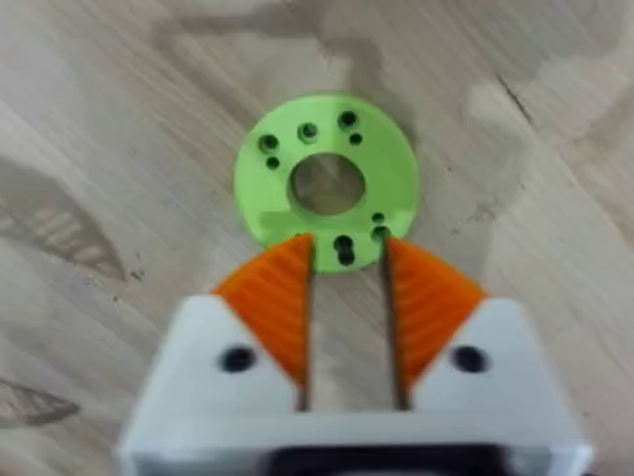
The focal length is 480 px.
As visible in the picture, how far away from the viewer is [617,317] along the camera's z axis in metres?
0.27

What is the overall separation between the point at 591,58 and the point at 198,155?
0.642ft

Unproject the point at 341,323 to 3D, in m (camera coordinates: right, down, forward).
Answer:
(0.014, 0.049, 0.281)

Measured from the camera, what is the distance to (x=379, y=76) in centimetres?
22.8

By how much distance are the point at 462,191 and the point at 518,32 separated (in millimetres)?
79

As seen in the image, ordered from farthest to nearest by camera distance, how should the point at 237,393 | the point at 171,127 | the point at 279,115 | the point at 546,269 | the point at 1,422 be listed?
the point at 1,422 > the point at 546,269 > the point at 171,127 > the point at 279,115 > the point at 237,393

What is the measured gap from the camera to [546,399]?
120 mm

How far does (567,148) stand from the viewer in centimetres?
23.7

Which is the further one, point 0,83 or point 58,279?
point 58,279

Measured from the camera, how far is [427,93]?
23.0cm

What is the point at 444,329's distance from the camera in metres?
0.16

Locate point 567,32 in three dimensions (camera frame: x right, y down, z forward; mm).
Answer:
(116, -96, 217)

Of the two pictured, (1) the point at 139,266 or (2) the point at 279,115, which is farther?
(1) the point at 139,266

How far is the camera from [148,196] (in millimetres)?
255

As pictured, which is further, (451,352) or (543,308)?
(543,308)

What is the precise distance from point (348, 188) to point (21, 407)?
248mm

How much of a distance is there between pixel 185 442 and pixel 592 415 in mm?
283

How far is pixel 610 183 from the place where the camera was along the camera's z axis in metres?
0.24

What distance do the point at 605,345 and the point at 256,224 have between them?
0.712ft

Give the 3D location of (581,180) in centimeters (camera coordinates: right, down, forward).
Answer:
(13.7, -3.0, 24.3)

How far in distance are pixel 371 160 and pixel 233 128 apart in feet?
0.23

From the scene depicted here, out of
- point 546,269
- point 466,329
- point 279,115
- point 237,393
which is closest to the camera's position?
point 237,393

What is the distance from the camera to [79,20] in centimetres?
22.5
